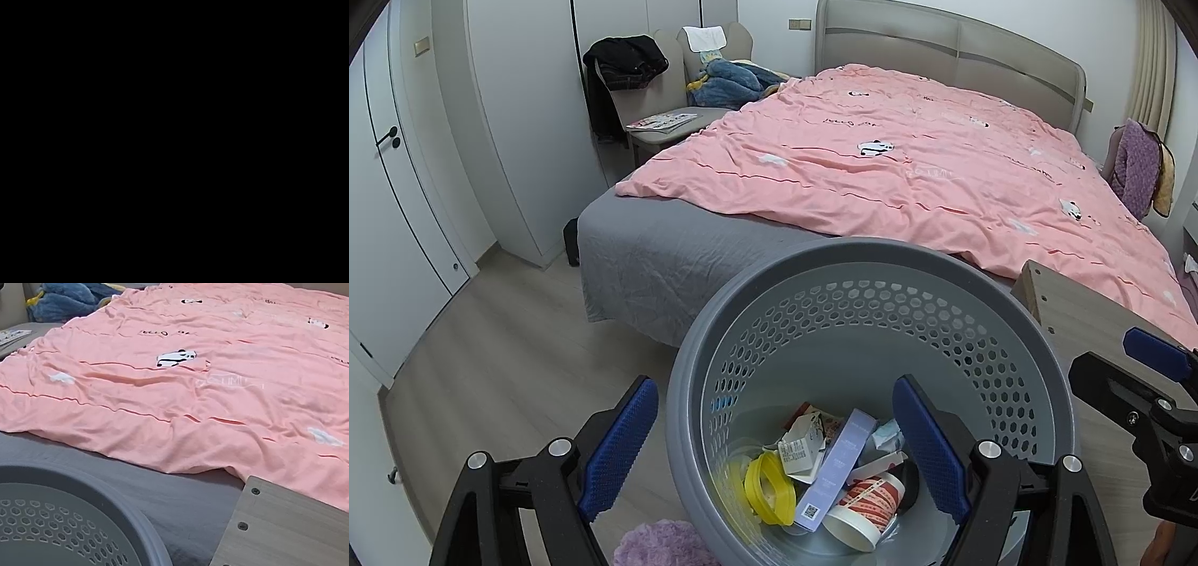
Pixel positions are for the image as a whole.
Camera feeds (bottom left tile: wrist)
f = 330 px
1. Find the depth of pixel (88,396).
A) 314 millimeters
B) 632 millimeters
B)
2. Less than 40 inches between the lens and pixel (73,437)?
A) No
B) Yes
B)
